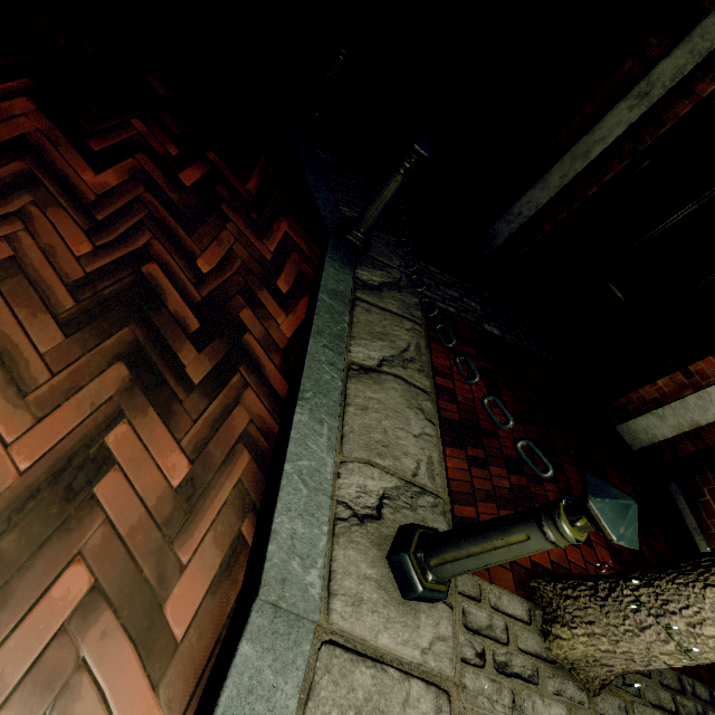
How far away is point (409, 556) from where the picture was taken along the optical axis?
141 cm

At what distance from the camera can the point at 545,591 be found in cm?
184

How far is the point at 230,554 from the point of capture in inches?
52.5

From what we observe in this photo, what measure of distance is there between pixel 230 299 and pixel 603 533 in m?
1.93

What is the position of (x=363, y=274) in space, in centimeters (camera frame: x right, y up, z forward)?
(5, 64, 274)

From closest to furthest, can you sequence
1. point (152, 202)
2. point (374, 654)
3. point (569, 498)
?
1. point (569, 498)
2. point (374, 654)
3. point (152, 202)

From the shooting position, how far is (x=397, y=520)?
1634 millimetres

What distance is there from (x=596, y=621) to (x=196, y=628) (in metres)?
1.71

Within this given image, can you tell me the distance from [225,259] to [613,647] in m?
2.78

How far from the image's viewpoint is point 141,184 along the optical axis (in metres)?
2.14

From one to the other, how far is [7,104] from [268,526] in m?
2.57

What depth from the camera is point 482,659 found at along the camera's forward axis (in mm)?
1485

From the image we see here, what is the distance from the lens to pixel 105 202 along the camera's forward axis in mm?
1918

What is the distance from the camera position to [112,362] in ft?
4.84

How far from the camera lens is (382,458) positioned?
5.89ft

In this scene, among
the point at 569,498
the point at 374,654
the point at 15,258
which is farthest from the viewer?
the point at 15,258

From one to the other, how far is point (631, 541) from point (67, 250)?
2.38 meters

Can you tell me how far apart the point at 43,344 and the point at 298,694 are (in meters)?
1.50

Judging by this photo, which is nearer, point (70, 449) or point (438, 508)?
point (70, 449)

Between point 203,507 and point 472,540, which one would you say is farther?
point 203,507

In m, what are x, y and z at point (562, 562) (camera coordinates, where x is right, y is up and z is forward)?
(1.26, -1.26, 2.20)

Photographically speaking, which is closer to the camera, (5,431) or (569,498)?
(569,498)

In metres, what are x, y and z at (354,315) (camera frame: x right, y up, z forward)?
(-0.02, 0.28, 2.36)
